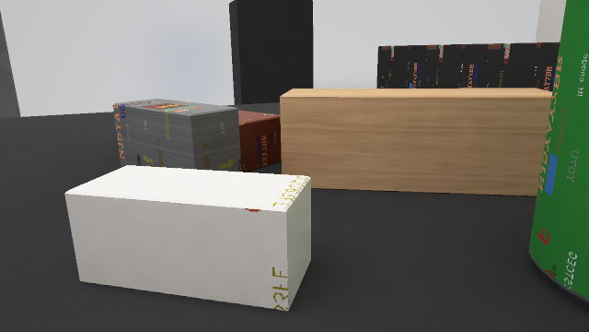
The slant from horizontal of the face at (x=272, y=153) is 90°.
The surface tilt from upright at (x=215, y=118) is 0°.
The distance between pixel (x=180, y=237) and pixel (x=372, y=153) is 123 mm.
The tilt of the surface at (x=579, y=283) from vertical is 0°.
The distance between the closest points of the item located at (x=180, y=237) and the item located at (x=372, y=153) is 77 mm.
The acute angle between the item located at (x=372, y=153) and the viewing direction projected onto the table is 81°.
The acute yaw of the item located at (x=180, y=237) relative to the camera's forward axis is 75°.
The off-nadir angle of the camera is 74°.
